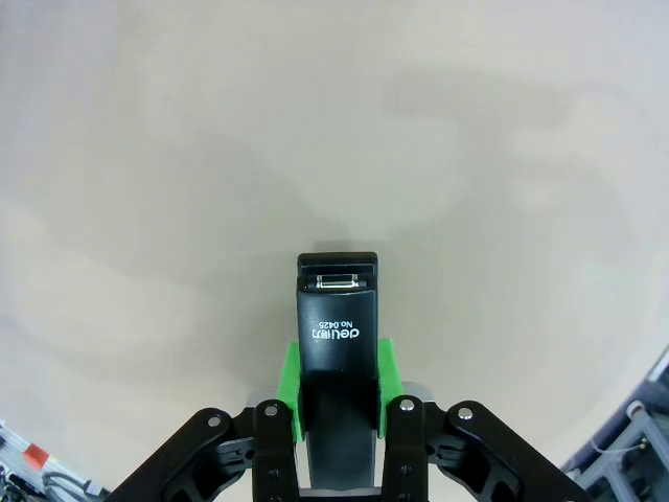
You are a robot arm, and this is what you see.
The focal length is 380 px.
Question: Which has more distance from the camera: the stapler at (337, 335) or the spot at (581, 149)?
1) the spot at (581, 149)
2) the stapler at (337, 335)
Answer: 1

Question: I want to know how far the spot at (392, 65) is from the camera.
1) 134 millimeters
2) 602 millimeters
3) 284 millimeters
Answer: 1

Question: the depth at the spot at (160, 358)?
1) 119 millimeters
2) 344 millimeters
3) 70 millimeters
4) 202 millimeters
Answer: 4

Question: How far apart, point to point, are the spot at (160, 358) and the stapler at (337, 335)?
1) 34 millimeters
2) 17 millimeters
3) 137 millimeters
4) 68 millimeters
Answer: 3

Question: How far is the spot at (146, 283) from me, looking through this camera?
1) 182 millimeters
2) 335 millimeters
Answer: 1

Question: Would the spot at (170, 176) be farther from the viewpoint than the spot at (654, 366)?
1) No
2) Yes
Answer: 1

